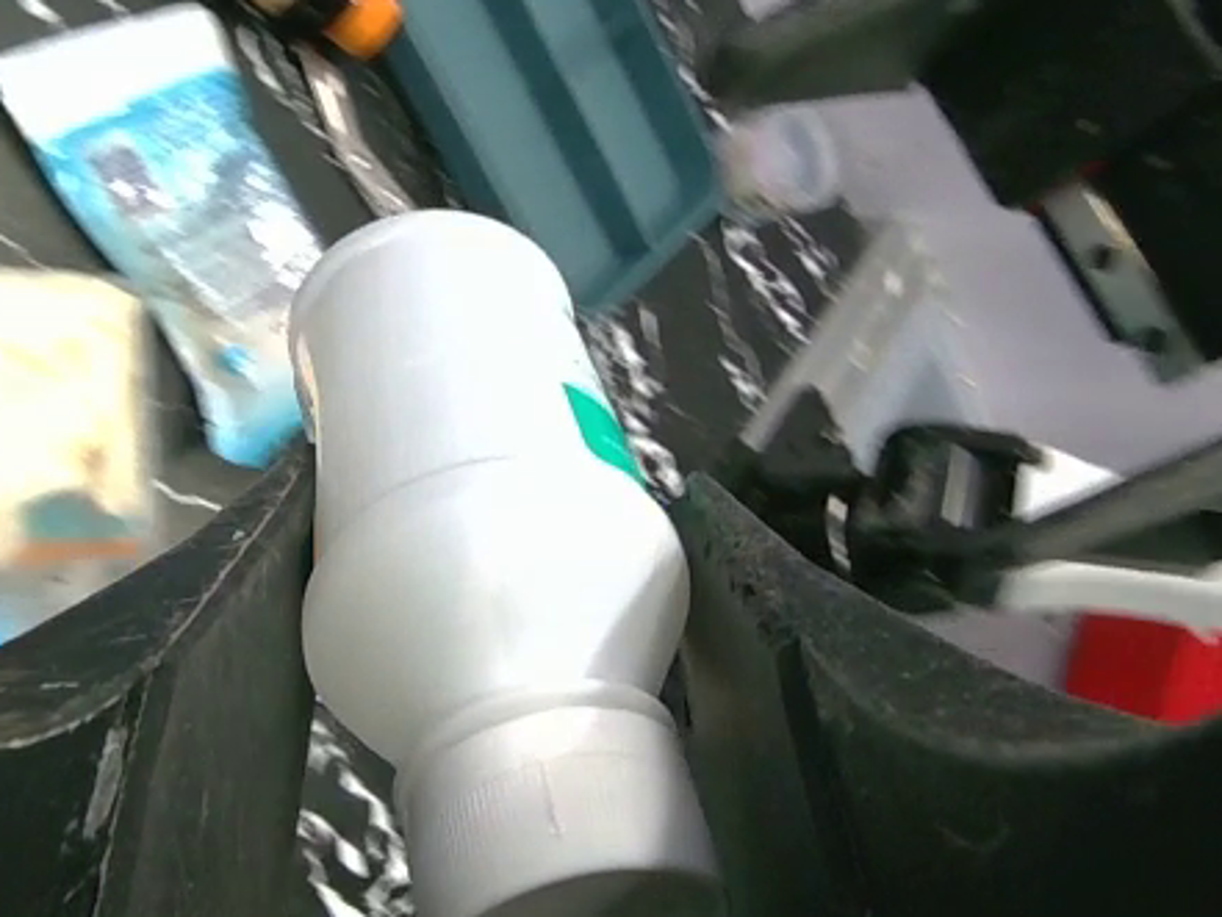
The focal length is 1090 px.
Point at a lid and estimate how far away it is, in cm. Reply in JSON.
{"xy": [555, 829], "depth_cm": 9.2}
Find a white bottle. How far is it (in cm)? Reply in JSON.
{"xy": [494, 613], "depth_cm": 10.7}
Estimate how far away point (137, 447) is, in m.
0.35
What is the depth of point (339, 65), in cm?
45.8
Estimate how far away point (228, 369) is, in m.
0.38
